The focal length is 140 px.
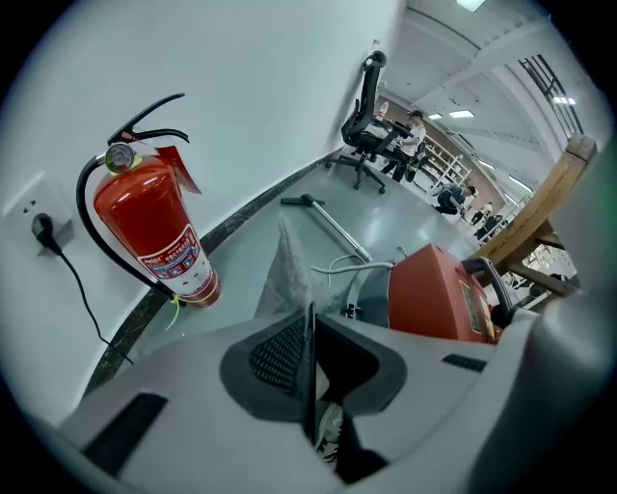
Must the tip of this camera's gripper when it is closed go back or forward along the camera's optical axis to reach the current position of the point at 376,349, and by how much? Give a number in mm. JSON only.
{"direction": "back", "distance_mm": 55}

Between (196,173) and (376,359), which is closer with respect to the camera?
(376,359)

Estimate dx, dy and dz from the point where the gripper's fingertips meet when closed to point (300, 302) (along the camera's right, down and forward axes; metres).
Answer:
(-0.014, -0.007, 0.000)

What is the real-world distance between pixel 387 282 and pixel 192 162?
0.46 metres

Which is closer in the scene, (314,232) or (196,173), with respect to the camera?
(196,173)

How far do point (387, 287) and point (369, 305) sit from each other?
0.03 metres

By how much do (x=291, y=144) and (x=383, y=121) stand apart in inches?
51.69

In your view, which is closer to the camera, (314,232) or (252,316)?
(252,316)

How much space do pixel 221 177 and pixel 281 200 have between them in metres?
0.42

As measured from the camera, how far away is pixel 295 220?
73.0cm

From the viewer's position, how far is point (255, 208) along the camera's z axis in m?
0.66

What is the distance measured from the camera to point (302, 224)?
0.73 meters

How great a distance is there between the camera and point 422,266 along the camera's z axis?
0.428 ft

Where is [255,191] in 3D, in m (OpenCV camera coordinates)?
(-0.232, -0.232, 0.606)

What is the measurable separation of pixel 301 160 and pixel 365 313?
95.7cm

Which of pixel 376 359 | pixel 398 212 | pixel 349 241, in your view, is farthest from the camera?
pixel 398 212

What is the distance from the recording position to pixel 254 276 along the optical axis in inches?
19.30

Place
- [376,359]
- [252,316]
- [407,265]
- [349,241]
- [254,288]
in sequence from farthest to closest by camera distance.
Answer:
1. [349,241]
2. [254,288]
3. [252,316]
4. [407,265]
5. [376,359]

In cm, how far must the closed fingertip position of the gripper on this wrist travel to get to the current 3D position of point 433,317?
10.1

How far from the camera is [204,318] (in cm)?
35.3

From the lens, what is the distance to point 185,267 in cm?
22.6

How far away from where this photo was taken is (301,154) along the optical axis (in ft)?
2.70

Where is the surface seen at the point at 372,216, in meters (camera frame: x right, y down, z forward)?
(0.490, -0.205, 1.042)

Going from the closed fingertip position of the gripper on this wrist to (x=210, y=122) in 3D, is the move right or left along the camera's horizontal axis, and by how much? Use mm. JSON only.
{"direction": "left", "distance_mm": 234}

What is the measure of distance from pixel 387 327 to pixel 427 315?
1.73 inches

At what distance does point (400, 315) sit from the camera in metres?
0.12

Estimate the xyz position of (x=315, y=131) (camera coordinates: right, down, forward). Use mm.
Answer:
(49, -731, 811)
